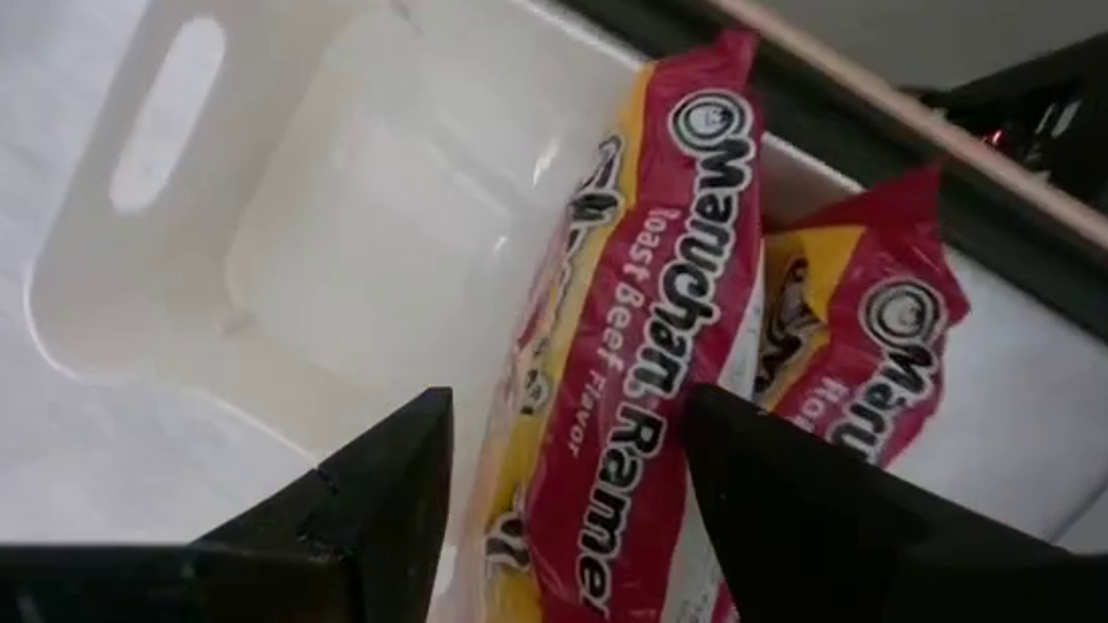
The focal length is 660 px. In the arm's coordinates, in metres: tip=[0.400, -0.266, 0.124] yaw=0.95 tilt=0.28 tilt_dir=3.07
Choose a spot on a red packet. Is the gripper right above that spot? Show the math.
Red packet: pixel (633, 417)
Where the gripper would land: (567, 410)
Offset right in the image ≈ 0.010 m
Offset up in the image ≈ 0.000 m
Image right, in the arm's axes = (cos(yaw), sin(yaw)) = (cos(0.95), sin(0.95)) = (0.582, 0.813)
Image up, in the arm's axes = (-sin(yaw), cos(yaw)) = (-0.813, 0.582)
Move = offset right × image right + offset up × image up = 0.010 × (0.582, 0.813) + 0.000 × (-0.813, 0.582) = (0.006, 0.008) m
New position = tip + move = (0.400, -0.266) + (0.006, 0.008) = (0.406, -0.258) m
Length of the move = √(0.006² + 0.008²) = 0.010 m
Lined up (within 0.02 m)? 0.010 < 0.02, so yes
